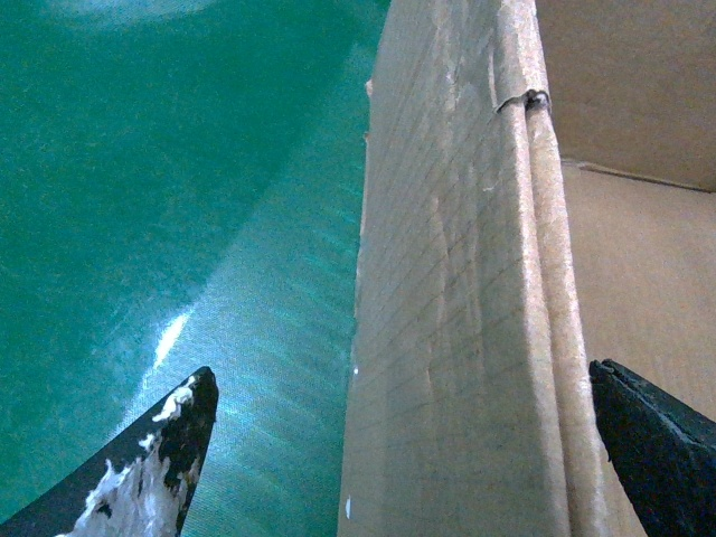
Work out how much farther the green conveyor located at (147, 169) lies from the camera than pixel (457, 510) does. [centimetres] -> ~19.8 centimetres
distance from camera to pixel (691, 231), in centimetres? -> ~34.7 centimetres
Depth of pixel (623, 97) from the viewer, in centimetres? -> ~28.2 centimetres
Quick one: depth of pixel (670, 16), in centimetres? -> ~23.3 centimetres
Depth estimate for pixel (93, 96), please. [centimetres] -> ~29.5 centimetres
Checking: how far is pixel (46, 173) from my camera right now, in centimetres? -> ~26.7 centimetres
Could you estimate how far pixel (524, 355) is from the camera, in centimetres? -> ~6.7 centimetres
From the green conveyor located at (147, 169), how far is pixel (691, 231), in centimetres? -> ~39.6 centimetres
